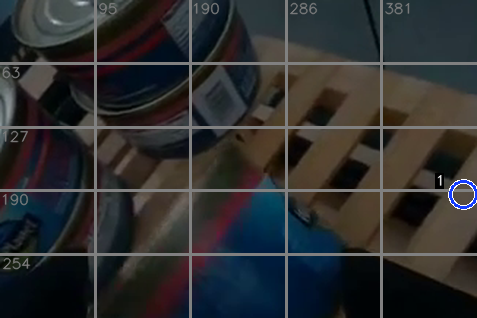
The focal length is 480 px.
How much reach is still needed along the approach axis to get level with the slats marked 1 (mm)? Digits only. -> 51
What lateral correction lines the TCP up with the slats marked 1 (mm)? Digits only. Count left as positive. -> -87
